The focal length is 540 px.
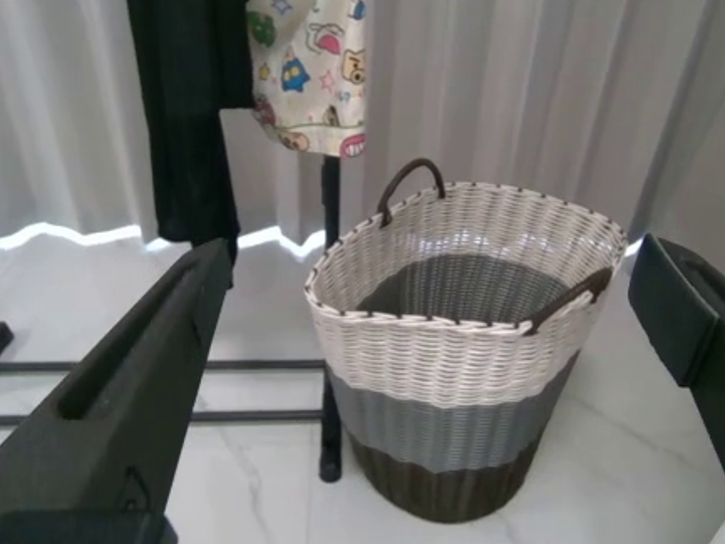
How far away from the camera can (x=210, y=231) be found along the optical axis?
82.4cm

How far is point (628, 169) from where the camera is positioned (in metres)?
1.493

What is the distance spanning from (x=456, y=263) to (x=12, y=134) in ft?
3.772

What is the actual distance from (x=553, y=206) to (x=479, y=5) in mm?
597

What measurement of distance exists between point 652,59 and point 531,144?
0.355 meters

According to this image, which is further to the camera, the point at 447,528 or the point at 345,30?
the point at 447,528

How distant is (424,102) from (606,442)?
0.889 metres

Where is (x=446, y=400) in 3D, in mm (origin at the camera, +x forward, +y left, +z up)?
(708, -109, -169)

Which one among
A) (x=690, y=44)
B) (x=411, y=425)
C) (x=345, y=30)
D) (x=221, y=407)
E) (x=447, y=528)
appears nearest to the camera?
(x=345, y=30)

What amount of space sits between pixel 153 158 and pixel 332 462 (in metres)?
0.599

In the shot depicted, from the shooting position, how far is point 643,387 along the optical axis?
1.180 metres

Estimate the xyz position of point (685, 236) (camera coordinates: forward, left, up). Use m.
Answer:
(1.411, -0.867, 0.094)

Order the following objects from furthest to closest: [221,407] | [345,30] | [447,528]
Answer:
1. [221,407]
2. [447,528]
3. [345,30]

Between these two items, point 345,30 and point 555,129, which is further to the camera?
point 555,129

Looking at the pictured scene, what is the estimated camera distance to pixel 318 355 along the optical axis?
4.032 feet

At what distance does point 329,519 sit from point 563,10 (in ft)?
3.958

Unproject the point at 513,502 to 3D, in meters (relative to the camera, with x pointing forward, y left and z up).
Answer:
(0.943, -0.264, -0.406)

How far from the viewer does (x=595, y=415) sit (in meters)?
1.108

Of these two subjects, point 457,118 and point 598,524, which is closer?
point 598,524

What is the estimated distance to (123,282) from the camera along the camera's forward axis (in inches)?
54.15

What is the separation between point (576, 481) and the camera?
980mm

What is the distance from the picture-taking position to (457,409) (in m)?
0.718

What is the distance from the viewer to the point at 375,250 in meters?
0.845
